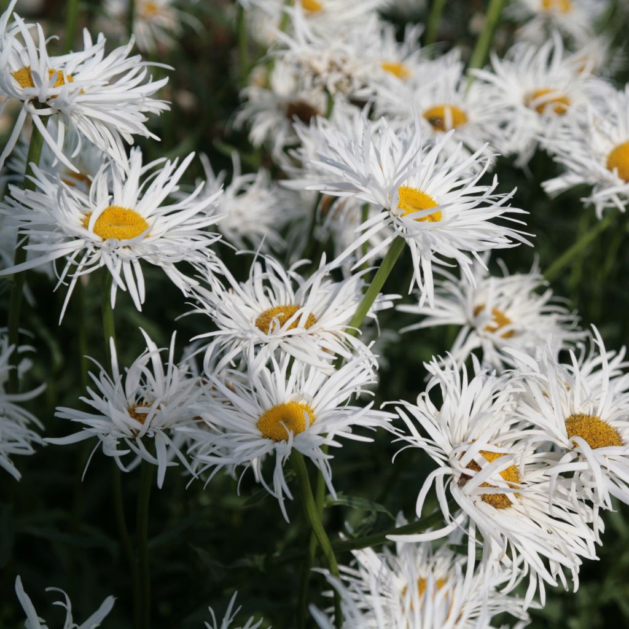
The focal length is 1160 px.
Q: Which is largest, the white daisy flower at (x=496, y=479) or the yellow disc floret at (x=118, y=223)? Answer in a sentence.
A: Out of the white daisy flower at (x=496, y=479) and the yellow disc floret at (x=118, y=223), the one that is bigger in person is the white daisy flower.
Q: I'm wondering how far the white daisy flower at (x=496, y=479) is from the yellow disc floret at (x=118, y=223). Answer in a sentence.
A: The estimated distance from the white daisy flower at (x=496, y=479) to the yellow disc floret at (x=118, y=223) is 17.4 centimeters.
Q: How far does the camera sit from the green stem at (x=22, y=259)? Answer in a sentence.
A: The z-distance from the camera to the green stem at (x=22, y=259) is 46.2 centimeters.
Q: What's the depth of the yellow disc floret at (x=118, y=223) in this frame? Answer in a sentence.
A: Judging by eye, the yellow disc floret at (x=118, y=223) is 45.1 centimeters from the camera.
